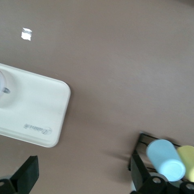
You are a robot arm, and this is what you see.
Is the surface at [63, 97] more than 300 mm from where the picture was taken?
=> yes
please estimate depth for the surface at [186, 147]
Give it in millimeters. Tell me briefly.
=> The z-distance from the camera to the surface at [186, 147] is 426 mm.
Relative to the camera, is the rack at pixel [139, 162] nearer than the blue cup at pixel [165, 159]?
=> yes
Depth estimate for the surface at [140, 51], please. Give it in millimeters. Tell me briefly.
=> Seen from the camera, the surface at [140, 51] lies at a depth of 475 mm.
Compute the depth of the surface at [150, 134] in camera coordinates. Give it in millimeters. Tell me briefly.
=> The range from the camera to the surface at [150, 134] is 509 mm.
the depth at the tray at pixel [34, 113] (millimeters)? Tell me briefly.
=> The depth of the tray at pixel [34, 113] is 496 mm.
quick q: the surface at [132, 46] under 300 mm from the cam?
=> no
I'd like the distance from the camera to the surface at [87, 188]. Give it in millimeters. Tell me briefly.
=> Seen from the camera, the surface at [87, 188] lies at a depth of 531 mm.
